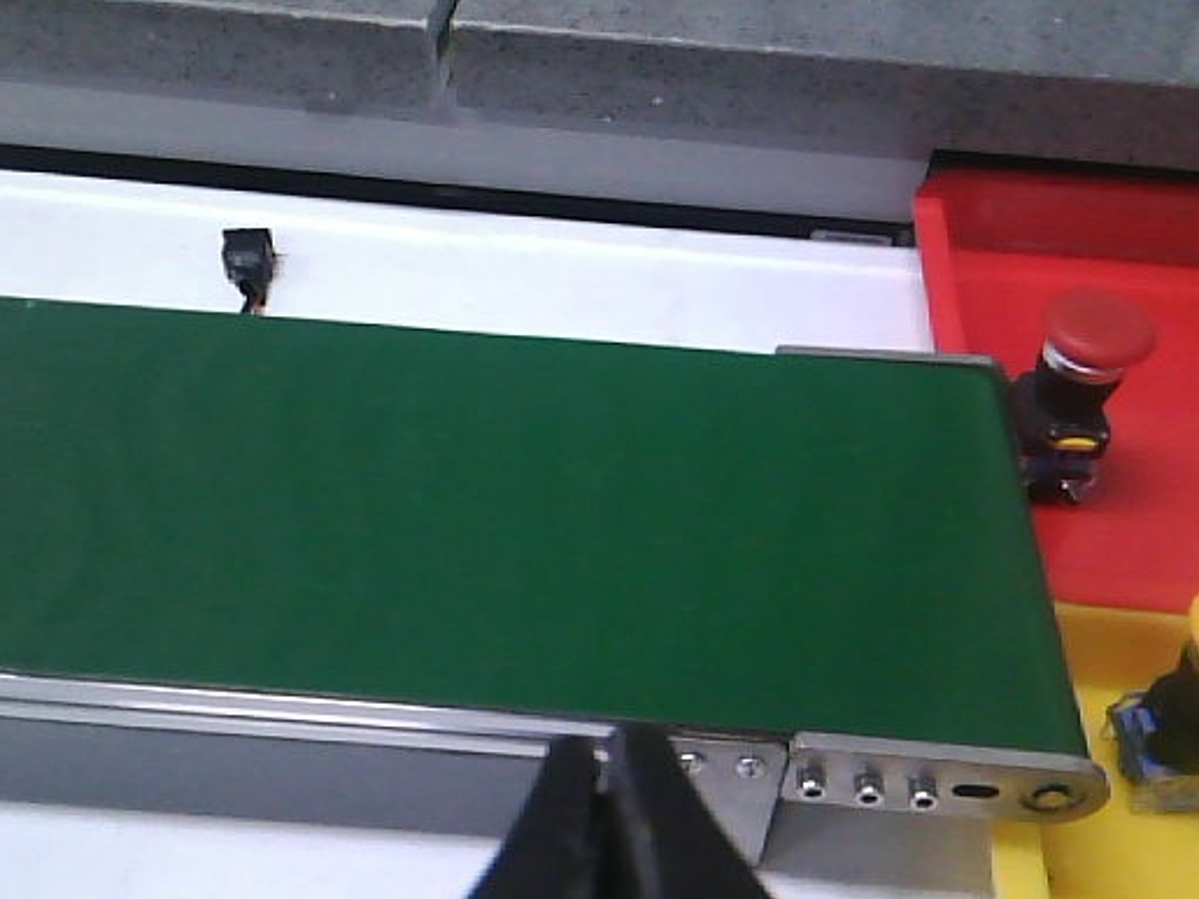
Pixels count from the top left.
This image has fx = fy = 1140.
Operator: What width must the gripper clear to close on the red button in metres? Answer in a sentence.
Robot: The real width of the red button is roughly 0.035 meters.
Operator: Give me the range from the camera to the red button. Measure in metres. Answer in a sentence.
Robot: The red button sits 0.392 meters from the camera.
